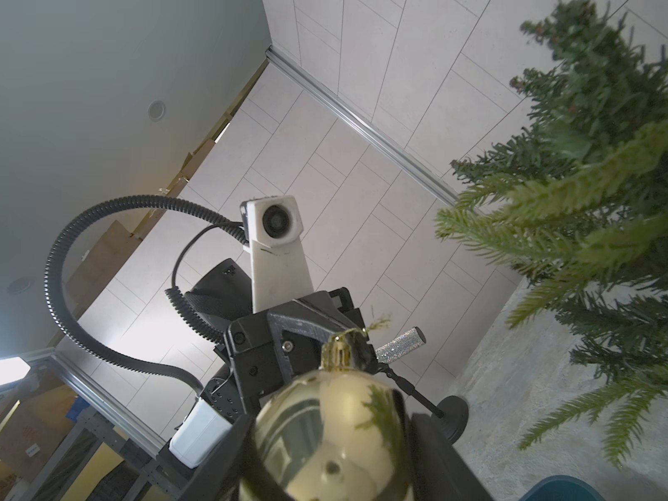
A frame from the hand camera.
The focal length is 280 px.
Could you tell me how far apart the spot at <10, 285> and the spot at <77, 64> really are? I'd say 33.4 in.
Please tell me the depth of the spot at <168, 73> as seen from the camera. It's roughly 58.0 in from the lens.
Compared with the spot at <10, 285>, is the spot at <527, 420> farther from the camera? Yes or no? no
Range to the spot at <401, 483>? 3.2 in.
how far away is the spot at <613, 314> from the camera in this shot I'd estimate 8.6 in.
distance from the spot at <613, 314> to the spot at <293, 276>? 9.9 in
